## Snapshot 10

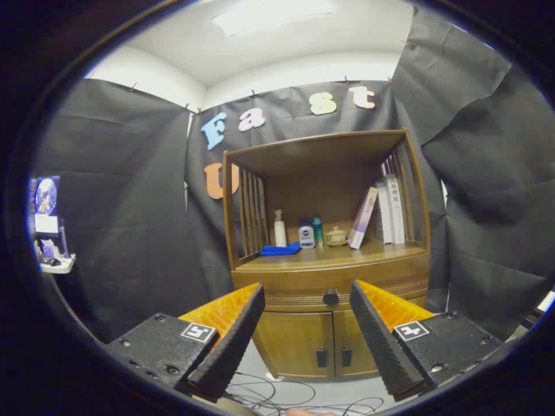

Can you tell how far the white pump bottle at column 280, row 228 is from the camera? Close to 30.4 inches.
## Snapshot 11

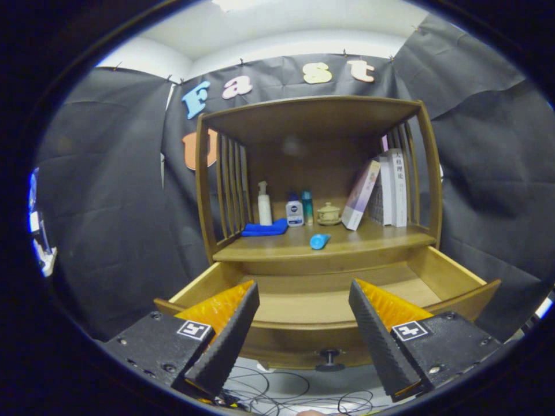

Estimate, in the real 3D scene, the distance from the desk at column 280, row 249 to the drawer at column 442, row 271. roughly 14.4 inches
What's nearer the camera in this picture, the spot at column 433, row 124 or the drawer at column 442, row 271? Closer: the drawer at column 442, row 271
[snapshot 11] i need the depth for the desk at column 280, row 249 It's about 16.5 inches away.
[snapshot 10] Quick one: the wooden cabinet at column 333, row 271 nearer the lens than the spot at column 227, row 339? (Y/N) N
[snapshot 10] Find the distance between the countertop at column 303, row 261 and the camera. Depth: 20.1 inches.
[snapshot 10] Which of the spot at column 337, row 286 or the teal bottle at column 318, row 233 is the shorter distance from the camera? The spot at column 337, row 286 is nearer the lens.
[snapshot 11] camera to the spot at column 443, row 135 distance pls That's 24.3 inches.
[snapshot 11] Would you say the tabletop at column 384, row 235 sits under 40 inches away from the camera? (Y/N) Y
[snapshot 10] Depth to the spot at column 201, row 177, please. Looks like 49.9 inches.
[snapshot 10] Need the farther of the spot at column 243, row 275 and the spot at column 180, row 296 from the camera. I think the spot at column 180, row 296.
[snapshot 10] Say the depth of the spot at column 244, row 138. 50.8 inches or so.
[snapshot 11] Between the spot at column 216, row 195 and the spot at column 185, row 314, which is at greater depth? The spot at column 216, row 195 is further.
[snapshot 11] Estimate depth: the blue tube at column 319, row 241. About 15.1 inches from the camera.
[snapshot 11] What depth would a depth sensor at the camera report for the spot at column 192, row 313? I'd estimate 3.5 inches.
